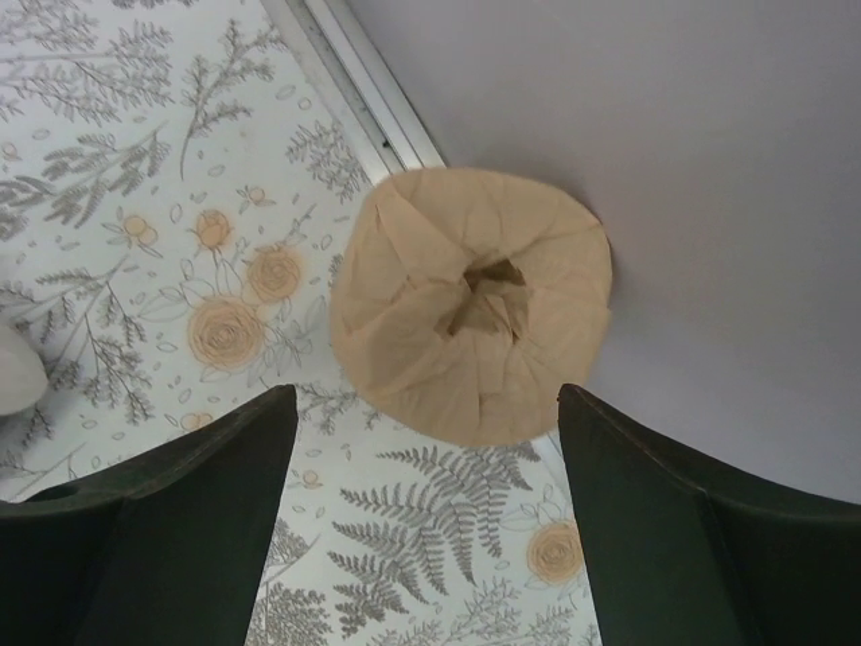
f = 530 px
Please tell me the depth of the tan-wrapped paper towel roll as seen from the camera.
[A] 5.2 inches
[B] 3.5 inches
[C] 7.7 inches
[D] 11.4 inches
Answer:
C
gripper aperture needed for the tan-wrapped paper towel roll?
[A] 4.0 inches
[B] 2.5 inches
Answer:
A
